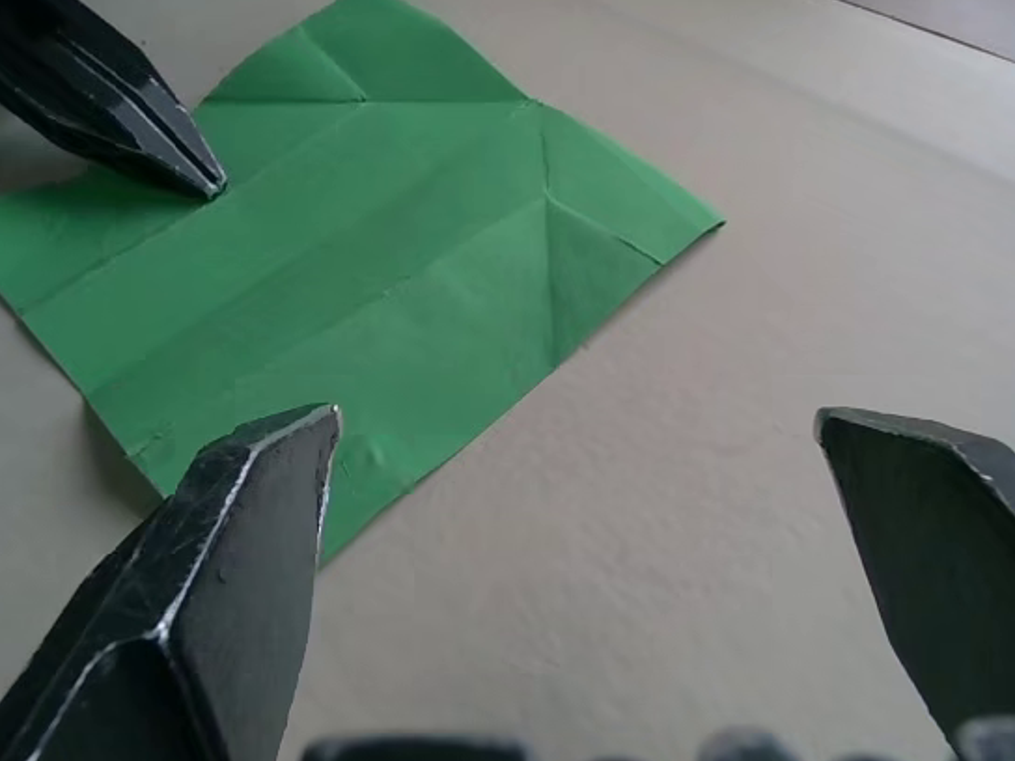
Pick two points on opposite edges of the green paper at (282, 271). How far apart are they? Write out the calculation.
Physical size ≈ 14.8 cm
Opposite edges: (104, 419), (510, 82)
Apparent size = √((510 − 104)² + (419 − 82)²) = 528 px
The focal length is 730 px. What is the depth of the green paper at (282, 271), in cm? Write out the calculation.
Depth = focal length × physical size ÷ apparent size = 730 × 14.8 ÷ 528 = 20.5 cm
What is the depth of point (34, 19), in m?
0.198
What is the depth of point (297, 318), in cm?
18.0
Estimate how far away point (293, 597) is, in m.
0.083
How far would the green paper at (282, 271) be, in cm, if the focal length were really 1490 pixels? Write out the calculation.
Depth = focal length × physical size ÷ apparent size = 1490 × 14.8 ÷ 528 = 41.8 cm
